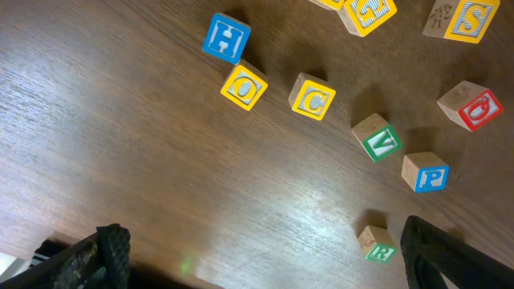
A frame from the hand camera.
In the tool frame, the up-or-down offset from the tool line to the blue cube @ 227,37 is 5.9 centimetres up.
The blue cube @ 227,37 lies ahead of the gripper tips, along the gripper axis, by 14.7 centimetres.
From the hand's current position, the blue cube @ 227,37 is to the left.
